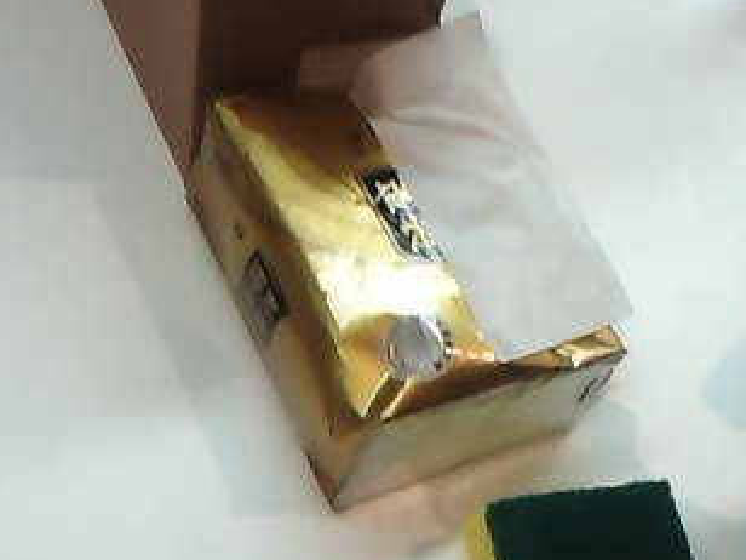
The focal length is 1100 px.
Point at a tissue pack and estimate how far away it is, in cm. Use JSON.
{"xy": [393, 391], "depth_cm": 32.8}
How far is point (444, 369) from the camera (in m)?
0.332
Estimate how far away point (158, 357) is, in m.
0.372
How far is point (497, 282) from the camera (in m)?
0.357
